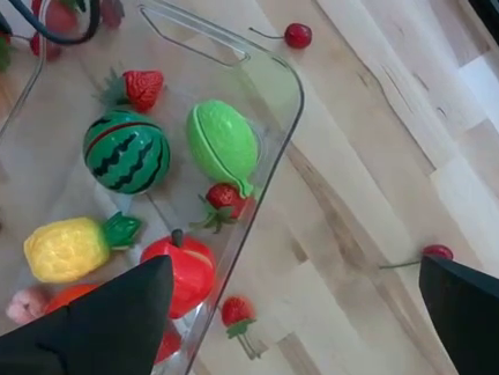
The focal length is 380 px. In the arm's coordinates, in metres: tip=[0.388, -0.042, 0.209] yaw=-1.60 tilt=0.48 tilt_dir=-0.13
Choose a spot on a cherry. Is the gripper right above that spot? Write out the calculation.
Cherry: at (297, 36)
Spot straight below the gripper: (272, 258)
Offset right in the image ≈ 0.021 m
Offset up in the image ≈ 0.195 m
Image right, in the arm's axes = (cos(yaw), sin(yaw)) = (cos(-1.60), sin(-1.60)) = (-0.029, -1.000)
Image up, in the arm's axes = (-sin(yaw), cos(yaw)) = (1.000, -0.029)
Move = offset right × image right + offset up × image up = 0.021 × (-0.029, -1.000) + 0.195 × (1.000, -0.029) = (0.194, -0.027) m
Goal = tip + move = (0.388, -0.042) + (0.194, -0.027) = (0.582, -0.069) m
Distance to move = √(0.194² + (-0.027)²) = 0.196 m
Lined up (within 0.02 m)? 0.196 ≥ 0.02, so no
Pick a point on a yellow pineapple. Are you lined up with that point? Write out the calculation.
Yellow pineapple: at (69, 248)
Spot straight below the gripper: (272, 258)
Offset right in the image ≈ -0.145 m
Offset up in the image ≈ 0.008 m
Image right, in the arm's axes = (cos(yaw), sin(yaw)) = (cos(-1.60), sin(-1.60)) = (-0.029, -1.000)
Image up, in the arm's axes = (-sin(yaw), cos(yaw)) = (1.000, -0.029)
Move = offset right × image right + offset up × image up = -0.145 × (-0.029, -1.000) + 0.008 × (1.000, -0.029) = (0.012, 0.145) m
Goal = tip + move = (0.388, -0.042) + (0.012, 0.145) = (0.400, 0.103) m
Distance to move = √(0.012² + 0.145²) = 0.145 m
Lined up (within 0.02 m)? 0.145 ≥ 0.02, so no
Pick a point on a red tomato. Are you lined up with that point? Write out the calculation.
Red tomato: at (183, 272)
Spot straight below the gripper: (272, 258)
Offset right in the image ≈ -0.065 m
Offset up in the image ≈ -0.009 m
Image right, in the arm's axes = (cos(yaw), sin(yaw)) = (cos(-1.60), sin(-1.60)) = (-0.029, -1.000)
Image up, in the arm's axes = (-sin(yaw), cos(yaw)) = (1.000, -0.029)
Move = offset right × image right + offset up × image up = -0.065 × (-0.029, -1.000) + (-0.009) × (1.000, -0.029) = (-0.007, 0.065) m
Goal = tip + move = (0.388, -0.042) + (-0.007, 0.065) = (0.381, 0.023) m
Distance to move = √((-0.007)² + 0.065²) = 0.065 m
Lined up (within 0.02 m)? 0.065 ≥ 0.02, so no
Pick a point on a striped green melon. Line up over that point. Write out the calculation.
Striped green melon: at (126, 152)
Spot straight below the gripper: (272, 258)
Offset right in the image ≈ -0.106 m
Offset up in the image ≈ 0.075 m
Image right, in the arm's axes = (cos(yaw), sin(yaw)) = (cos(-1.60), sin(-1.60)) = (-0.029, -1.000)
Image up, in the arm's axes = (-sin(yaw), cos(yaw)) = (1.000, -0.029)
Move = offset right × image right + offset up × image up = -0.106 × (-0.029, -1.000) + 0.075 × (1.000, -0.029) = (0.078, 0.104) m
Goal = tip + move = (0.388, -0.042) + (0.078, 0.104) = (0.466, 0.062) m
Distance to move = √(0.078² + 0.104²) = 0.130 m
Lined up to begin with (within 0.02 m)? 0.130 ≥ 0.02, so no
